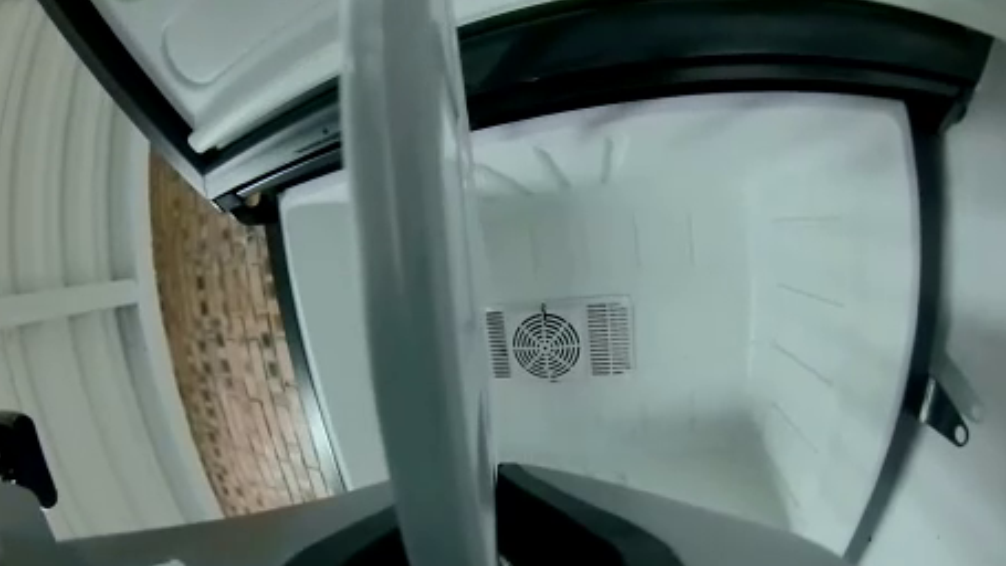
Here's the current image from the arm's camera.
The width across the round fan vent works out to 8 cm.
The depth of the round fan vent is 40 cm.
